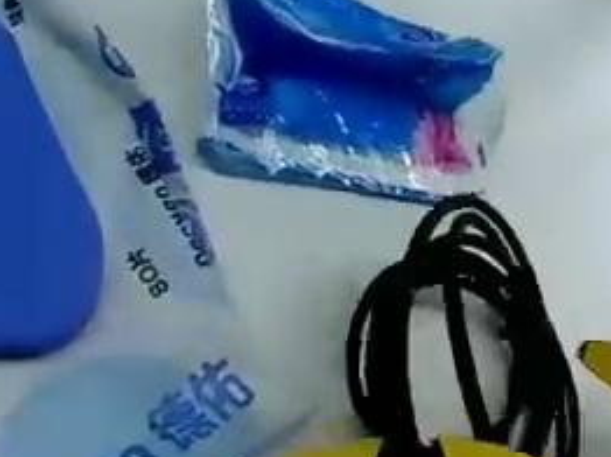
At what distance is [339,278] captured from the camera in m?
0.17

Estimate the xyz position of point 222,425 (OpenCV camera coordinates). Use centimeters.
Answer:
(-2.3, 5.0, 12.0)

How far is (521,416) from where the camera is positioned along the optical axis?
164 millimetres

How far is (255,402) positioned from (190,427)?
0.02 m

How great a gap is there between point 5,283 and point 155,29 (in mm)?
110

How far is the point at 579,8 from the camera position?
48.0cm

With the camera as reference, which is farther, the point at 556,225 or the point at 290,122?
the point at 556,225

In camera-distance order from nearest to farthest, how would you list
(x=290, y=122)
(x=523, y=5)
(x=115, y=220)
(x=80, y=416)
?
(x=80, y=416) < (x=115, y=220) < (x=290, y=122) < (x=523, y=5)

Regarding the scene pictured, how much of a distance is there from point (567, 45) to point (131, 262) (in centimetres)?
42.8

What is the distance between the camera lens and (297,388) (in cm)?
14.5

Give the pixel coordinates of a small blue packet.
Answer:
[350,78]

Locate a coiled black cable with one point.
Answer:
[453, 308]

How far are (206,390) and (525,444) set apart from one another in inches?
4.60

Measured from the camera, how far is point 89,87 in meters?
0.14

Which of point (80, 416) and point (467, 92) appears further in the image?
point (467, 92)

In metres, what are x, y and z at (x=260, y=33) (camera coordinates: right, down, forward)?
(-0.018, -0.068, 0.166)

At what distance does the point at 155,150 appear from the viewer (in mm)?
146

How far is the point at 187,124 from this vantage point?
0.536 feet

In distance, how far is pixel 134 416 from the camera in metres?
0.11
